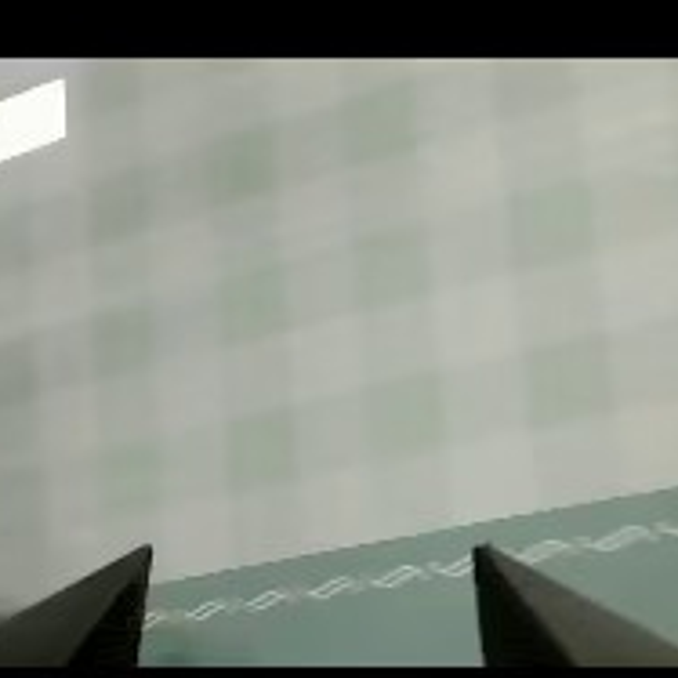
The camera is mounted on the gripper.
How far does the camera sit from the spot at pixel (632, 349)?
39.2 centimeters
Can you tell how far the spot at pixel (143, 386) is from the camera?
46.4 centimeters
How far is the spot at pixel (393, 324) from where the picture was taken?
42.8 centimeters
